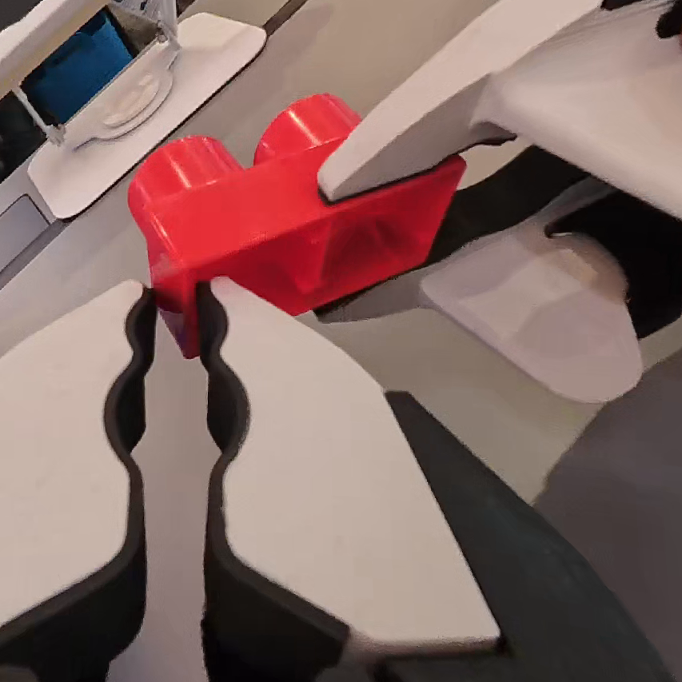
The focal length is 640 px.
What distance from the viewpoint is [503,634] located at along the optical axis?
7.0 cm

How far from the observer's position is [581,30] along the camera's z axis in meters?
0.125

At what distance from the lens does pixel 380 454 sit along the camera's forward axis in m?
0.088

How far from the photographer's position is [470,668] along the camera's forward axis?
0.216ft

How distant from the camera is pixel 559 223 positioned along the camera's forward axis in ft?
0.576

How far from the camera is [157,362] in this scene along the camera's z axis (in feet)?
1.124

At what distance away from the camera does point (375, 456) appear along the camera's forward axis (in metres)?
0.087

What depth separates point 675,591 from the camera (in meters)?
0.208

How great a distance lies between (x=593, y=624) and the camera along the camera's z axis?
73 millimetres
